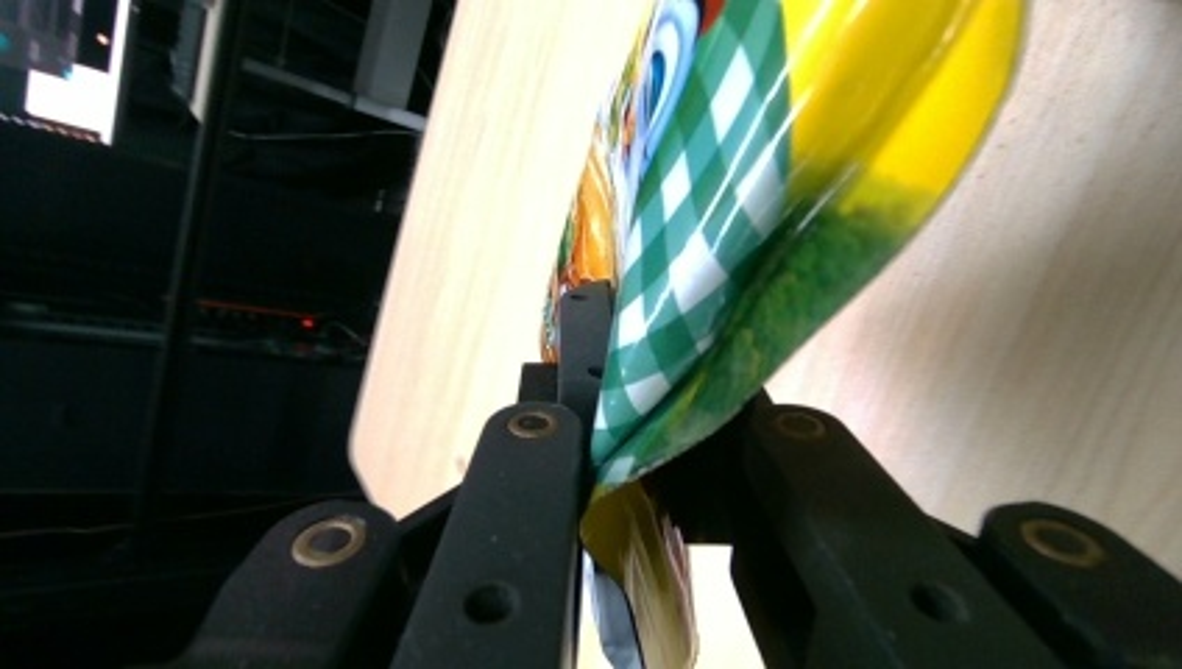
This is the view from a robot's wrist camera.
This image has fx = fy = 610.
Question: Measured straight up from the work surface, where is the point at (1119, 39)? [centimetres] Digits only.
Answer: 0.0

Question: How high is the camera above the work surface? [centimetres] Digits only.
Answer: 20.5

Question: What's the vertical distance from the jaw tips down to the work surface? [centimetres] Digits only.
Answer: 12.8

